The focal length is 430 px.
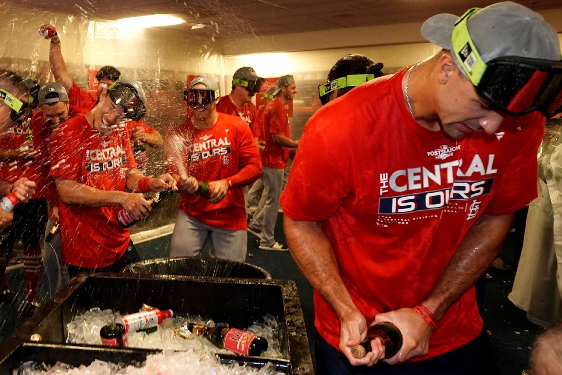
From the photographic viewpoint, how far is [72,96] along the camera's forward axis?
4.52 m

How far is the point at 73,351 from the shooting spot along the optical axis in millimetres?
1412

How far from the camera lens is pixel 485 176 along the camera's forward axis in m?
1.44

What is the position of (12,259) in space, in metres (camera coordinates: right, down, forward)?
(-3.09, 0.83, 4.96)

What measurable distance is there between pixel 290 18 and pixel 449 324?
20.7 ft

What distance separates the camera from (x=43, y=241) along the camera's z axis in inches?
190

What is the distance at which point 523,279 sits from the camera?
382 cm

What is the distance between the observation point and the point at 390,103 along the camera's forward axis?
4.40ft

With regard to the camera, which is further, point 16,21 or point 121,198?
point 16,21

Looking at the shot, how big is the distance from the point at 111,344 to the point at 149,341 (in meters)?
0.29

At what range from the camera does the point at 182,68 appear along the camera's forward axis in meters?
6.89

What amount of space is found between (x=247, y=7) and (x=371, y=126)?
554 centimetres

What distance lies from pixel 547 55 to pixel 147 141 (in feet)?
10.3

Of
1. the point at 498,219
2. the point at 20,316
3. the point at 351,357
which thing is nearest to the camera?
the point at 351,357

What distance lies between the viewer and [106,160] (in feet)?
8.84

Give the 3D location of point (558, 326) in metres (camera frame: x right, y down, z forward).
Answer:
(0.82, 0.41, 1.27)

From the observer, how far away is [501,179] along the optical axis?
4.99 ft

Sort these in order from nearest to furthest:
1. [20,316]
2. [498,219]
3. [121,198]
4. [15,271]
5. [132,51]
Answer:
[498,219], [121,198], [20,316], [15,271], [132,51]

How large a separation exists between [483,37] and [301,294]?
11.6 feet

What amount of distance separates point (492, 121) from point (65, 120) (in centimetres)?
356

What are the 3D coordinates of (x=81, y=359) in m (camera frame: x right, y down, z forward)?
(-0.66, 0.56, 1.42)

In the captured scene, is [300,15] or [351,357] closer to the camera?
[351,357]

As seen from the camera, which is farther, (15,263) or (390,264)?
(15,263)
